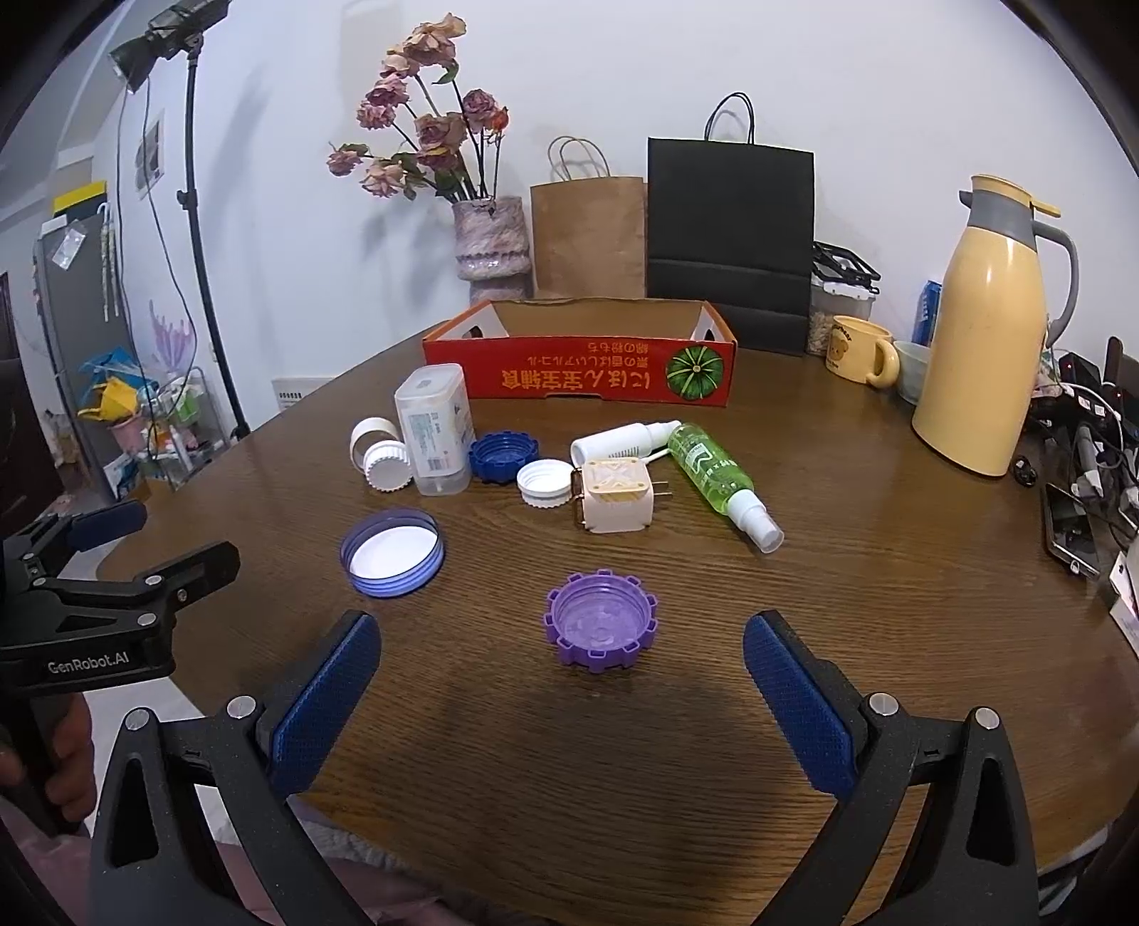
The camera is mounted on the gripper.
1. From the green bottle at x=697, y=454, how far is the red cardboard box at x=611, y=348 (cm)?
16.3 cm
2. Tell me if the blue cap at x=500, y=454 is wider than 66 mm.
No
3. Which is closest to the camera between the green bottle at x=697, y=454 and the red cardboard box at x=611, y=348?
The green bottle
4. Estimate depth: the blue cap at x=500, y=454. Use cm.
34.0 cm
